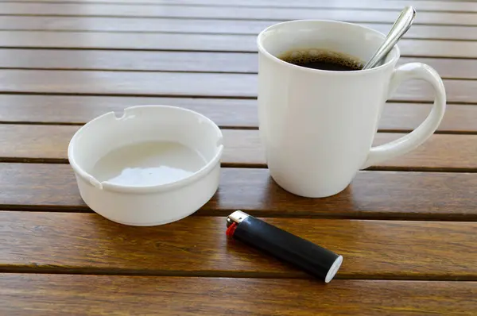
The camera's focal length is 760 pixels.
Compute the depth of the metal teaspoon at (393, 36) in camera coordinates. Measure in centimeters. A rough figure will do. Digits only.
45

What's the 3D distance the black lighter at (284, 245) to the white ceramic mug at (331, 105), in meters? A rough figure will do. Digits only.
0.08

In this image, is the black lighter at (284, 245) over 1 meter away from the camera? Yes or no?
No

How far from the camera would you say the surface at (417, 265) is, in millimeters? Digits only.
432

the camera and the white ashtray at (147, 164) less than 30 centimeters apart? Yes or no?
No

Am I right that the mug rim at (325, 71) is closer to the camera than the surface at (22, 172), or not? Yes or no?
Yes

